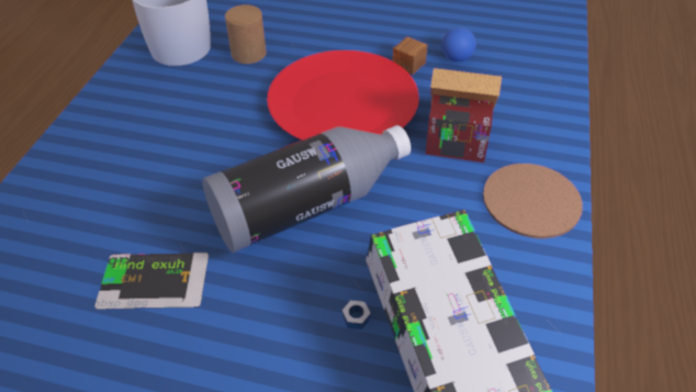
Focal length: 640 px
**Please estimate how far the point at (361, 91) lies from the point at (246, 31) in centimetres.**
14.8

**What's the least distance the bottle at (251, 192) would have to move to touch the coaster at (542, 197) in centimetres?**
7.8

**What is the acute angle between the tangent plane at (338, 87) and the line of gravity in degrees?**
90

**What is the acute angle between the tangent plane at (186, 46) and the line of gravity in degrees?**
5

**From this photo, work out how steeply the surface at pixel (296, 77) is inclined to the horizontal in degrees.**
21

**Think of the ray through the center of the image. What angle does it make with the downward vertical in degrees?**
42

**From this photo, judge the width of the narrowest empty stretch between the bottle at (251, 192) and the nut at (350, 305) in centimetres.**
8.4

